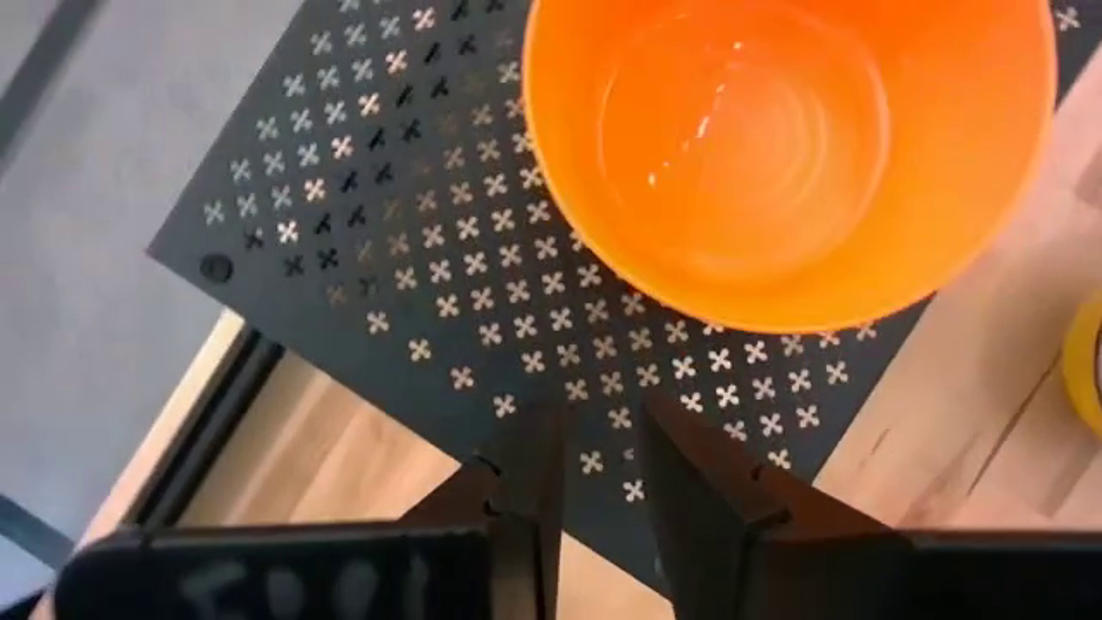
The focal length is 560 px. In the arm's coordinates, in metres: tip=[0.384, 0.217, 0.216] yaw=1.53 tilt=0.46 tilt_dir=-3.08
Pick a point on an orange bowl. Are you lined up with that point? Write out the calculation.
Orange bowl: at (789, 143)
Where the gripper would land: (600, 397)
Gap right in the picture ≈ 0.057 m
Gap up in the picture ≈ 0.074 m
Picture right, in the arm's axes = (cos(yaw), sin(yaw)) = (cos(1.53), sin(1.53)) = (0.041, 0.999)
Picture up, in the arm's axes = (-sin(yaw), cos(yaw)) = (-0.999, 0.041)
Move = gap right × picture right + gap up × picture up = 0.057 × (0.041, 0.999) + 0.074 × (-0.999, 0.041) = (-0.072, 0.060) m
Goal = tip + move = (0.384, 0.217) + (-0.072, 0.060) = (0.312, 0.277) m
Distance to move = √((-0.072)² + 0.060²) = 0.094 m
Lined up (within 0.02 m)? 0.094 ≥ 0.02, so no
